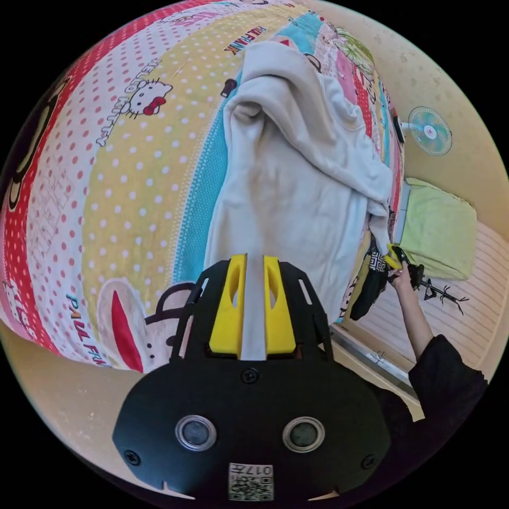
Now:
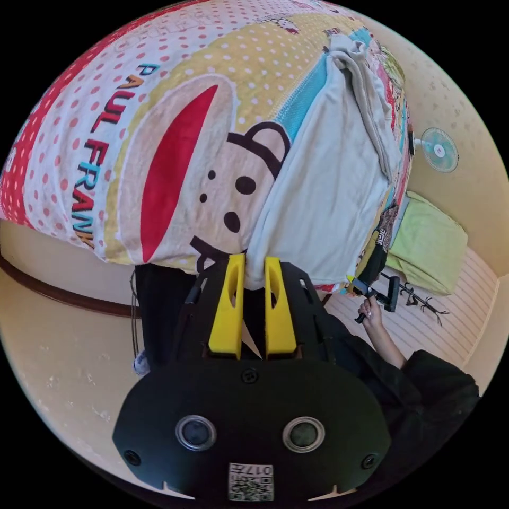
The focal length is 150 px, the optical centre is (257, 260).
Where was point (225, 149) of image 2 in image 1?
[150, 330]
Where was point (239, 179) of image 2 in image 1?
[168, 340]
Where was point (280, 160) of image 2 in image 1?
hidden
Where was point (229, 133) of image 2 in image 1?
[146, 319]
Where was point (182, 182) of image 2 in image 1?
[139, 352]
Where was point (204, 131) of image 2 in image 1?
[132, 326]
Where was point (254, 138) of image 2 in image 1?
[164, 310]
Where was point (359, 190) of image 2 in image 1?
[321, 251]
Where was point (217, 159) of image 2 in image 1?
[149, 337]
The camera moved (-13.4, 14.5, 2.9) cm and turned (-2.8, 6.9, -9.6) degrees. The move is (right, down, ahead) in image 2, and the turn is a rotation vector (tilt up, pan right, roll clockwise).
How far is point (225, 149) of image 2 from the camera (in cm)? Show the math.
Match in image 1: (150, 330)
Lens distortion: too large to triangulate
Depth by eye ≈ 10.1 cm
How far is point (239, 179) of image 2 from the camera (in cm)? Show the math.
Match in image 1: (168, 340)
Lens distortion: too large to triangulate
Depth by eye ≈ 11.9 cm
